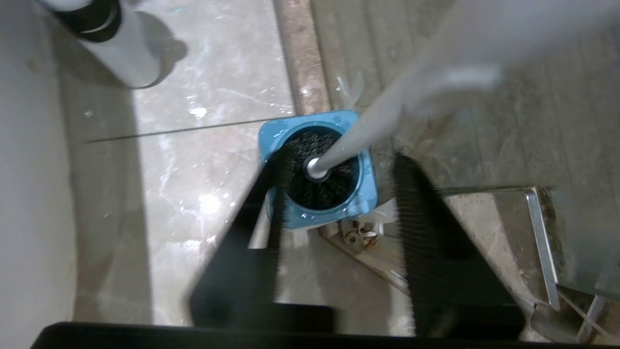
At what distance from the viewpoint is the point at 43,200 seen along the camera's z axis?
0.349m

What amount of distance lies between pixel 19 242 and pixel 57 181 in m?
0.092

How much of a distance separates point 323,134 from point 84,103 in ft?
1.111

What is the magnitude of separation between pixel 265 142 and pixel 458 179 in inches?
14.05

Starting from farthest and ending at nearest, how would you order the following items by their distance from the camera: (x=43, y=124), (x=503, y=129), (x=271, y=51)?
(x=503, y=129) → (x=271, y=51) → (x=43, y=124)

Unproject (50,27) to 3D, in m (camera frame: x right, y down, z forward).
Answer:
(-0.348, -0.196, 0.412)

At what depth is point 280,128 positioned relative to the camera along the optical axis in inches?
11.29

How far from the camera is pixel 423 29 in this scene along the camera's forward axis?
503 mm

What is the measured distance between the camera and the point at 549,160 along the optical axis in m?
0.536

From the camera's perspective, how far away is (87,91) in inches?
16.33

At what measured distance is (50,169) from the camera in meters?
0.370

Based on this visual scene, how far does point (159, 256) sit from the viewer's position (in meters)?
0.417

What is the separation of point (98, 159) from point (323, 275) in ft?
1.146

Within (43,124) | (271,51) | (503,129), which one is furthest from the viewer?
(503,129)

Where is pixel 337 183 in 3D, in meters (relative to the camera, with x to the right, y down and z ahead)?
(0.024, 0.007, 0.296)

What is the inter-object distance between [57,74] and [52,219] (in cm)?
19.3

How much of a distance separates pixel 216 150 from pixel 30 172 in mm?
204

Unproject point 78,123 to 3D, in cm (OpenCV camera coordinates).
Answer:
(-30.9, -6.8, 41.0)

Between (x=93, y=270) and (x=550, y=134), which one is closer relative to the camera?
(x=93, y=270)

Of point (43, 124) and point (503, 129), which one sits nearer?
point (43, 124)

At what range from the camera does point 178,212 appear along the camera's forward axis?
0.426 metres

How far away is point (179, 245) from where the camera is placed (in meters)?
0.423

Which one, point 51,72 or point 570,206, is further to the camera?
point 570,206
